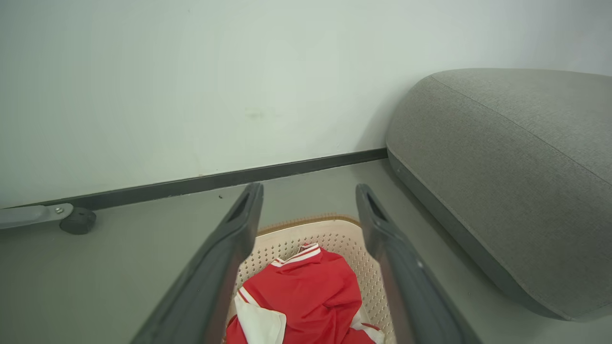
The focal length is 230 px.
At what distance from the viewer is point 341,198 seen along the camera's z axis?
65.5 cm

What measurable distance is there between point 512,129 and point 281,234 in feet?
1.47

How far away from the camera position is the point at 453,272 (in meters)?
0.53

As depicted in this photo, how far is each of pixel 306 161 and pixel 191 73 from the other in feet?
1.21

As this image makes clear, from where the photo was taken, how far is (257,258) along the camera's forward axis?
415mm

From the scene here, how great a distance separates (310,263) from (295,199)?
262 millimetres

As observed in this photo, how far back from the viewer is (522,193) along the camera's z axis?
378mm

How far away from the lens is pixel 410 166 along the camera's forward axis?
23.29 inches

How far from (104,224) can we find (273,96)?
49.7 cm

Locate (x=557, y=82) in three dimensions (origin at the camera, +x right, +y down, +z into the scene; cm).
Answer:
(56.2, -22.9, 48.3)

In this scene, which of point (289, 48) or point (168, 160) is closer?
point (289, 48)

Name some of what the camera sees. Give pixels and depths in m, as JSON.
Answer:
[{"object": "white wall", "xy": [191, 86], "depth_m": 0.443}]

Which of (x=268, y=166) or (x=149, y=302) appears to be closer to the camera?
(x=149, y=302)

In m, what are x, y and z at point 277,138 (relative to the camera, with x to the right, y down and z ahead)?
(-0.079, -0.117, 0.600)

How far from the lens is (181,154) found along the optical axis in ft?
1.75

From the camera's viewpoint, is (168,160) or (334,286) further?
(168,160)

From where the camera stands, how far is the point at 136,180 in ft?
1.76

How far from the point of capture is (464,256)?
555 millimetres
